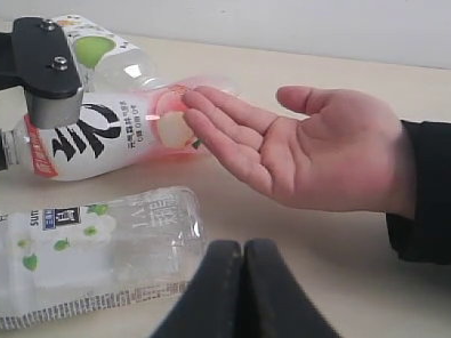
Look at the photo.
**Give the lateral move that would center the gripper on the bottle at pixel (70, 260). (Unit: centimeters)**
Maybe 9.4 centimeters left.

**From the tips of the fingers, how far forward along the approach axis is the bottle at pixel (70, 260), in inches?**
Approx. 6.8 inches.

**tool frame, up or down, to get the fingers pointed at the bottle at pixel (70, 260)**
Shift down.

